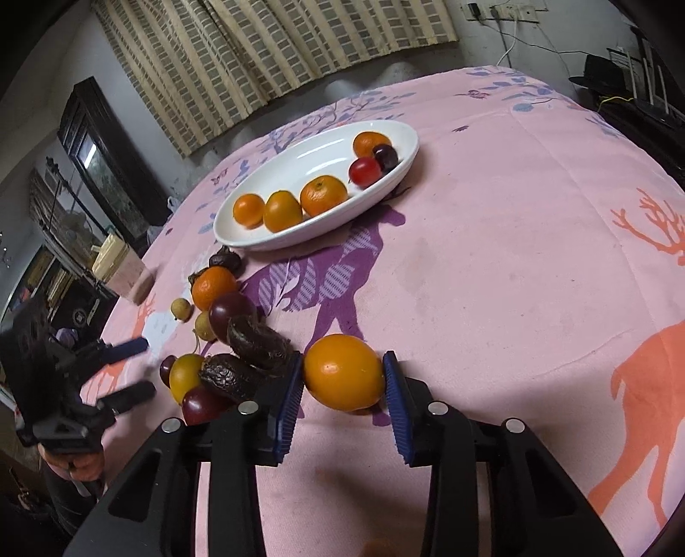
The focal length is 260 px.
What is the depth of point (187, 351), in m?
0.22
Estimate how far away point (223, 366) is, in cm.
13.1
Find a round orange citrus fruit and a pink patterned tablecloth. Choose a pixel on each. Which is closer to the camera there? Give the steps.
Round orange citrus fruit: pixel (344, 372), depth ≈ 10.4 cm
Pink patterned tablecloth: pixel (492, 265), depth ≈ 13.9 cm
Depths: 10.4 < 13.9
Answer: round orange citrus fruit
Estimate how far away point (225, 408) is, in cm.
13.3
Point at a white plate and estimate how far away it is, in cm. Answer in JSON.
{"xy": [274, 238], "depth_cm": 19.8}
